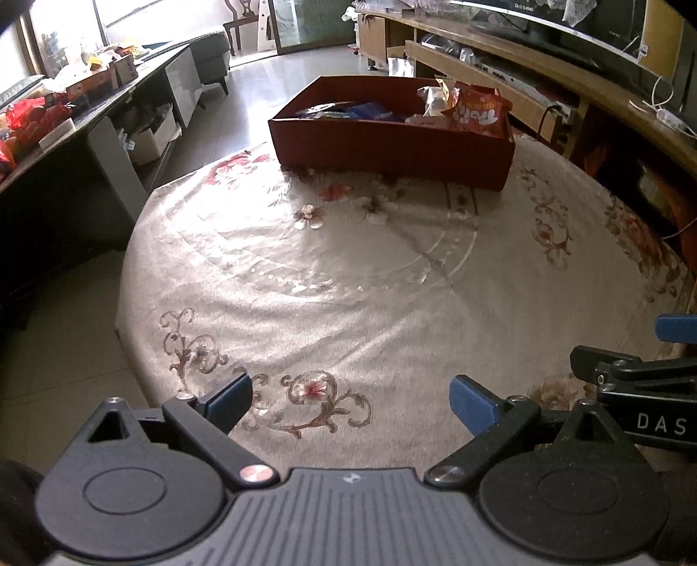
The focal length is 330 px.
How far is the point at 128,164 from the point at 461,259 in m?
0.649

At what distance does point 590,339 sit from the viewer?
0.220 metres

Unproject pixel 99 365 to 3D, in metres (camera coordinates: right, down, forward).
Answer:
(-0.523, 0.132, 0.513)

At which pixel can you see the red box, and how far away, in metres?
[392, 144], 0.311 metres

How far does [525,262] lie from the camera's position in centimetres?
26.6

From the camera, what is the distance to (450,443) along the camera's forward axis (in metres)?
0.189

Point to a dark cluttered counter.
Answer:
[78,113]

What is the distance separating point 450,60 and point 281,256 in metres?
0.695

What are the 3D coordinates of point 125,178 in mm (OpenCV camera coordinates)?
(-448, -245, 495)

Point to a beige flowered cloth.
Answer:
(348, 270)

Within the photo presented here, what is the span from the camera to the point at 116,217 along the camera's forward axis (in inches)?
19.59

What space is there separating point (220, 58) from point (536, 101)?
61.65 inches

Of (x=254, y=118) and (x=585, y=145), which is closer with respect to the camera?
(x=585, y=145)

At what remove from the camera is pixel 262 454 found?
19.2cm

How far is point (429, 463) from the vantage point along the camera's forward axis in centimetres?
18.3

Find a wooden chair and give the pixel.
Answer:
(237, 21)

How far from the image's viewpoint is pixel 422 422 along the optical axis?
199 millimetres

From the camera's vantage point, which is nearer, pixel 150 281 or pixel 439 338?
pixel 439 338

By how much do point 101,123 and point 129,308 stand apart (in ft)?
1.414

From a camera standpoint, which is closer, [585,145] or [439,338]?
[439,338]

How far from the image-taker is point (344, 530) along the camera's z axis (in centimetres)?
4.5
